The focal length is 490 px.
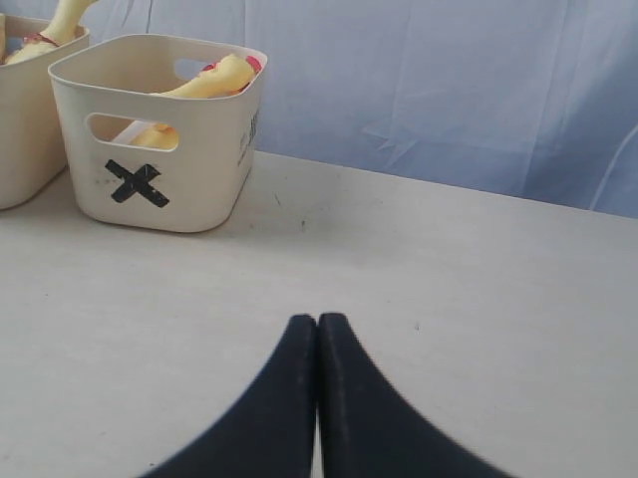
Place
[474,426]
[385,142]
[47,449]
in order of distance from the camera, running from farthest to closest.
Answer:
[385,142] → [474,426] → [47,449]

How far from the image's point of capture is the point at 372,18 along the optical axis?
70.8 centimetres

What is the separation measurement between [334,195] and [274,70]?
28.0 cm

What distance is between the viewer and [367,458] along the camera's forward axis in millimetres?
62

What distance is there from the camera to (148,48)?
0.607 meters

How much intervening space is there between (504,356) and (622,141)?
0.497 m

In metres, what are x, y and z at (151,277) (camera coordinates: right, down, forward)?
(-0.145, 0.051, 0.430)

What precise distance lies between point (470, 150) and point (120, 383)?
61.3cm

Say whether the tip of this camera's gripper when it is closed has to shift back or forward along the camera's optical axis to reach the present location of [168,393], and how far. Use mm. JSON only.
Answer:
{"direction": "forward", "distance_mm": 209}

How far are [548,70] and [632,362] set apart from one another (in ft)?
1.458

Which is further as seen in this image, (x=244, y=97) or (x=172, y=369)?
(x=244, y=97)

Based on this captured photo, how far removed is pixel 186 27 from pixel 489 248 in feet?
1.860

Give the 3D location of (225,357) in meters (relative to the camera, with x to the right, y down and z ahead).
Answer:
(-0.067, 0.102, 0.362)

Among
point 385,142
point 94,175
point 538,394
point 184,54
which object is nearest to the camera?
point 538,394

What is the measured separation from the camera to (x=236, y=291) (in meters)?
0.427

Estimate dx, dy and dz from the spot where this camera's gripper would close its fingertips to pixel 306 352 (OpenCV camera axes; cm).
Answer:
(-0.2, -0.6, -2.5)

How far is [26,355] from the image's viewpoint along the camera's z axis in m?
0.342

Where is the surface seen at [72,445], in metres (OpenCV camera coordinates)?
(-0.143, 0.133, 0.290)

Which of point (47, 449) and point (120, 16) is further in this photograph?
point (120, 16)

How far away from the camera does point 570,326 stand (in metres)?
0.440

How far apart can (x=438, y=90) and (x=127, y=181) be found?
1.571 ft

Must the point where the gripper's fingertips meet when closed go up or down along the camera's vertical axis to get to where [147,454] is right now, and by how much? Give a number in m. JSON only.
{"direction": "down", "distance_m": 0.106}

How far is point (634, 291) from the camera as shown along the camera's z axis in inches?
19.76

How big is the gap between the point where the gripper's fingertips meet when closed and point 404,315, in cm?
31.9

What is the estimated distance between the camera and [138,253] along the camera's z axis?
45.8 cm

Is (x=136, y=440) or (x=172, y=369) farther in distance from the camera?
(x=172, y=369)

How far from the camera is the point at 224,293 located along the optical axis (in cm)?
42.4
